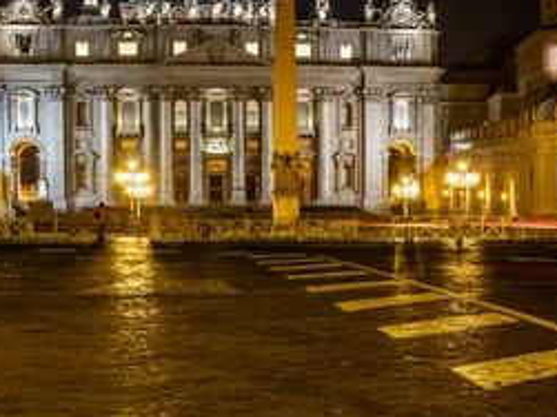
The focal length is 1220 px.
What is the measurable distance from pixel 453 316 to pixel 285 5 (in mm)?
38178

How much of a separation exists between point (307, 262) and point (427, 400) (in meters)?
19.2

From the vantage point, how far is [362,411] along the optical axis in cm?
888

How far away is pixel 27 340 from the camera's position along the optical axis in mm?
13410

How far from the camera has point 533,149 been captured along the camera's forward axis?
78682 mm

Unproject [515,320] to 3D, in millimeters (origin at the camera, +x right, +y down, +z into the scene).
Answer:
(2915, 1377, 14846)

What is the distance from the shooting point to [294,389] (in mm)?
9888

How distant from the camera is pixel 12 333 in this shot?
14076 mm

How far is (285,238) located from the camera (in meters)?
50.5

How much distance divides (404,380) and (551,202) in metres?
67.3

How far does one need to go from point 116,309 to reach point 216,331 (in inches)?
134

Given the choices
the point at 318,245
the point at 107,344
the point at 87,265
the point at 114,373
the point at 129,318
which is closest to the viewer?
the point at 114,373

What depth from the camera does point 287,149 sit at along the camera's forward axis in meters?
53.2

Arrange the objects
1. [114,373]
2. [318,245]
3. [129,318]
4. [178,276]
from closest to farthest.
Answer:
[114,373], [129,318], [178,276], [318,245]

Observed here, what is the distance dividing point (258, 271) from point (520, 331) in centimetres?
1185

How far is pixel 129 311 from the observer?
1674 centimetres

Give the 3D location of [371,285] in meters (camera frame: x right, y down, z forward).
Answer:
(1.58, 1.30, 20.72)

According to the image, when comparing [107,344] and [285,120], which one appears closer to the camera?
[107,344]

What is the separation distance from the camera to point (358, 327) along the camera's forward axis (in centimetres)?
1421

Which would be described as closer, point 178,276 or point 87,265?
point 178,276

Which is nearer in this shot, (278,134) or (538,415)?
(538,415)

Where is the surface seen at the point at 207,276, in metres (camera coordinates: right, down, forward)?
(-1.38, 1.33, 24.07)

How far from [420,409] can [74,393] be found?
280 cm
